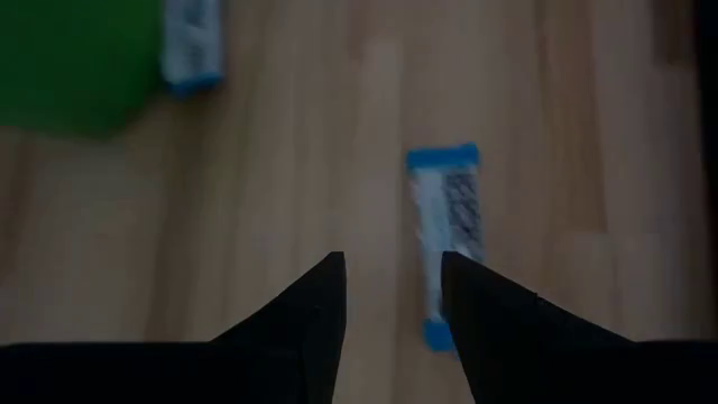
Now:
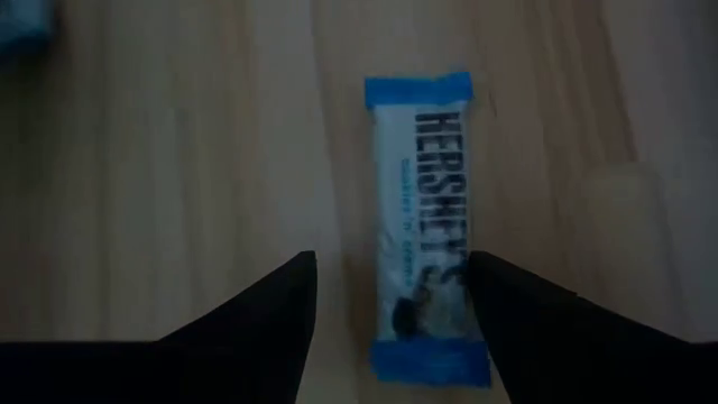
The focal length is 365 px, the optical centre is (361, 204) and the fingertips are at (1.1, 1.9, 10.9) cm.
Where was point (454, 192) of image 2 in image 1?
[473, 224]
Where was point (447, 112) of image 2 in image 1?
[463, 174]
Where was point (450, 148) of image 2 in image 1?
[468, 196]
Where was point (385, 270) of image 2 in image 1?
[430, 277]
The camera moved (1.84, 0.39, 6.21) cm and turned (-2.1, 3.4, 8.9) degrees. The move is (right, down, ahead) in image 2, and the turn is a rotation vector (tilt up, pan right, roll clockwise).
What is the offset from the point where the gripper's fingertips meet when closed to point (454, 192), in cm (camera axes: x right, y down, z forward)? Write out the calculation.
Same point in image 1: (473, 224)
Lens distortion: small, but the parallax is too slight for a reliable depth
Depth ~ 10.8 cm
Right of the camera = (x - centre x) * depth / focal length = (454 - 361) * 10.8 / 365 = 2.8 cm
Down from the camera = (y - centre y) * depth / focal length = (192 - 204) * 10.8 / 365 = -0.4 cm
Offset = (right, down, depth) - fingertips = (2.8, -0.4, 10.8) - (1.1, 1.9, 10.9) = (1.7, -2.3, -0.1) cm
Between the fingers? no
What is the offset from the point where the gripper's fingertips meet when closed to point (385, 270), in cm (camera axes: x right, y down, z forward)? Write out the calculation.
Same point in image 1: (430, 277)
Lens distortion: small
Without the rotation = (430, 277) rotated by (2.1, -3.4, -8.9) degrees = (417, 253)
Disparity in x = 417 - 385 = 32 px
Pixels from centre = 417 - 361 = 56 px
Depth = (focal length * move right - pixels from centre * move ahead) / disparity = (365 * 1.84 - 56 * 6.21) / 32 = (671.6 - 347.76) / 32 = 323.84 / 32 = 10.1 cm
Right of the camera = (x - centre x) * depth / focal length = (385 - 361) * 10.1 / 365 = 0.7 cm
Down from the camera = (y - centre y) * depth / focal length = (270 - 204) * 10.1 / 365 = 1.8 cm
Offset = (right, down, depth) - fingertips = (0.7, 1.8, 10.1) - (1.1, 1.9, 10.9) = (-0.4, -0.1, -0.8) cm
Between the fingers? yes
